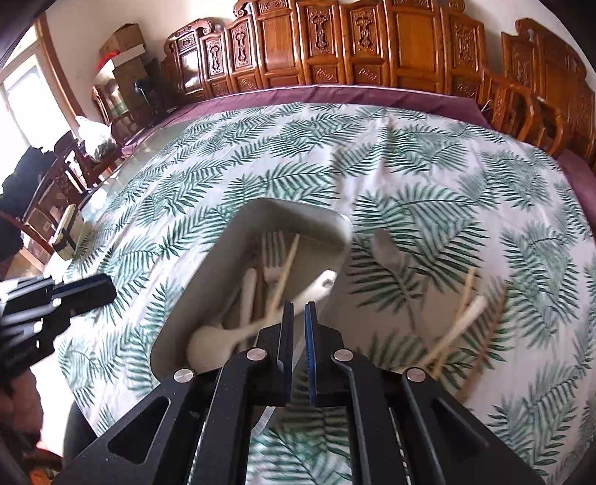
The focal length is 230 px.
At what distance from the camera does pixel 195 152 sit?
480 mm

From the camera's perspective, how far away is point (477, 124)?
568mm

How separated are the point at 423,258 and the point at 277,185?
21.9 centimetres

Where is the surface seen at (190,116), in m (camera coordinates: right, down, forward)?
(-0.606, -0.721, 1.085)

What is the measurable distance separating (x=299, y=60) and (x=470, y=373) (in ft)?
4.344

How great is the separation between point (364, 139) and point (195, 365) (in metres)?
0.414

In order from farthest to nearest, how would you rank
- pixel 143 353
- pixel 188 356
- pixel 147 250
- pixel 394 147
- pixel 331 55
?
pixel 331 55 → pixel 394 147 → pixel 147 250 → pixel 143 353 → pixel 188 356

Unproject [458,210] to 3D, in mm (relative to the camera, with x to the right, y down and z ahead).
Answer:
(207, -44, 247)

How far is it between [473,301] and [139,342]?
0.380 meters

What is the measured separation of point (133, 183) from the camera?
0.482 meters

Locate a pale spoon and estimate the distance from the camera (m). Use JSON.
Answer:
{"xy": [213, 345], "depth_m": 0.183}

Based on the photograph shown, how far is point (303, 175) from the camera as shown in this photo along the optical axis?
0.338m

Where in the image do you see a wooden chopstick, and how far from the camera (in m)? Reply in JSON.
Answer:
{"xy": [284, 277], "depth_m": 0.232}

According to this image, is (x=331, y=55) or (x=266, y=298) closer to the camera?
(x=266, y=298)

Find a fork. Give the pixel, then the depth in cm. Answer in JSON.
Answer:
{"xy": [272, 258], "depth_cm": 24.4}

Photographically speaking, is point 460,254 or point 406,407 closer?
point 406,407

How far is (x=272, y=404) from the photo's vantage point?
6.4 cm

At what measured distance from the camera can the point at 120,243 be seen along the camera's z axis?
34.2 centimetres

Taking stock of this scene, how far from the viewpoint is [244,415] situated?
5.0 cm

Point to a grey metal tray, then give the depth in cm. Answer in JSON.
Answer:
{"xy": [232, 258], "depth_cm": 23.4}

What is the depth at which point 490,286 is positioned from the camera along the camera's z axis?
0.182 metres
